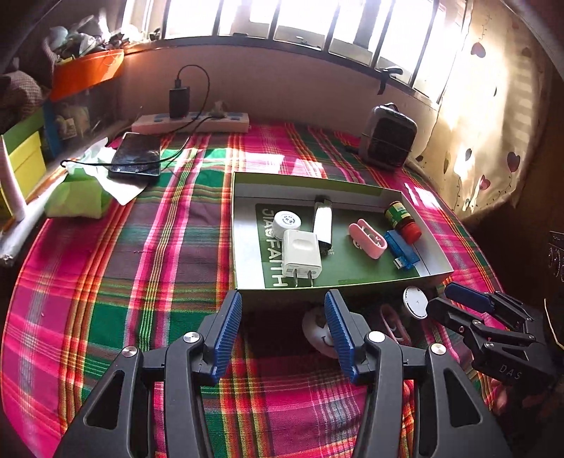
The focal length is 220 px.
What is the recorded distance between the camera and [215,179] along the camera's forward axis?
27.3 cm

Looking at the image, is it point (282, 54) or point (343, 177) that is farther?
point (282, 54)

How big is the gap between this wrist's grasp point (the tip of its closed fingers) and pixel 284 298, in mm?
21

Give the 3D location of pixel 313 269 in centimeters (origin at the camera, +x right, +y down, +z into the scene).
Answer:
(2.8, 2.6, 18.4)

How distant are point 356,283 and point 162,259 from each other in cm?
18.7

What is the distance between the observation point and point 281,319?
0.165 m

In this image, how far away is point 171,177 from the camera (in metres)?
0.263

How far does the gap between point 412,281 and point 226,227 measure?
0.635 ft

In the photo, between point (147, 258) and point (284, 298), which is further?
point (147, 258)

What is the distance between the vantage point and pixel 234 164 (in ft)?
0.996

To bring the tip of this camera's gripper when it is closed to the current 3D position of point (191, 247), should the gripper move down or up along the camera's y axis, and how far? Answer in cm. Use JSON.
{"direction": "up", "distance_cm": 2.7}

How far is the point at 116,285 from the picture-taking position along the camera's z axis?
0.149m

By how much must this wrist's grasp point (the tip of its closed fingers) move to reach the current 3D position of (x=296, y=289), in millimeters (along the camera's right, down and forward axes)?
(11, -1, 14)

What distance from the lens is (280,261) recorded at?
202 millimetres

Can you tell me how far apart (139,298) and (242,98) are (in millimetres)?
512

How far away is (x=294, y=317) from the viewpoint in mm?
168

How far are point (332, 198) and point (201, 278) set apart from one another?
0.626ft

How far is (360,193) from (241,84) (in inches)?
16.22

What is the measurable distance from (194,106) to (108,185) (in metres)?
0.388

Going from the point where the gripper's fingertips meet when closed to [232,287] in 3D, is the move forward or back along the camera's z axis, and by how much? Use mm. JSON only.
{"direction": "forward", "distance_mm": 44}

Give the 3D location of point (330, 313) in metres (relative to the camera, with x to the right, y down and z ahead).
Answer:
(0.025, 0.037, 0.103)

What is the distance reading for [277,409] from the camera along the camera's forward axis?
0.379 ft

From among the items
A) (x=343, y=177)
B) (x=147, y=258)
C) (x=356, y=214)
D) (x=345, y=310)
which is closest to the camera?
(x=345, y=310)

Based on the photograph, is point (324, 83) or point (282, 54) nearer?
point (282, 54)

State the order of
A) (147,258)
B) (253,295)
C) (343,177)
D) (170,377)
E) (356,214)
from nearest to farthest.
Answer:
(170,377) < (253,295) < (147,258) < (356,214) < (343,177)

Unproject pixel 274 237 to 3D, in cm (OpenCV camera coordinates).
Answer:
(-0.7, -0.2, 22.1)

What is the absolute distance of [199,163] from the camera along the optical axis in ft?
0.971
